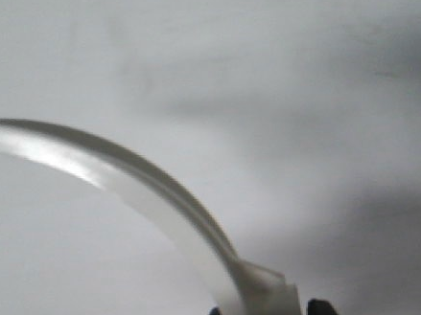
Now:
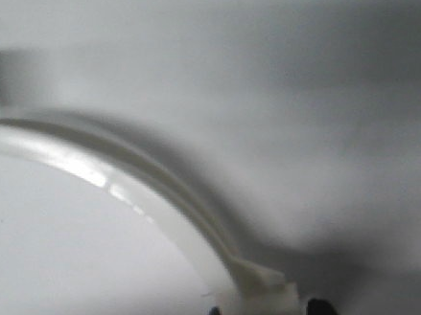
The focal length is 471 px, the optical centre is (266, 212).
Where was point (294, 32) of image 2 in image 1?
out of view
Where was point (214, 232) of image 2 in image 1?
moved
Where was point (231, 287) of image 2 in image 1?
moved
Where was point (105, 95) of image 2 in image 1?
out of view
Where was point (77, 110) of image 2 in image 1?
out of view
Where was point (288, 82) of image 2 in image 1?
out of view
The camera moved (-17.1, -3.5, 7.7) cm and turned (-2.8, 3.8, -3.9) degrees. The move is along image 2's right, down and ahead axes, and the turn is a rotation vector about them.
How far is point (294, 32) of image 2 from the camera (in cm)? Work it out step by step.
Match in image 1: out of view, so can't triangulate
Depth: about 11.1 cm
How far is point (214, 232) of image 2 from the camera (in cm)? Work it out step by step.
Match in image 1: it moved, so can't triangulate
Depth: about 10.9 cm
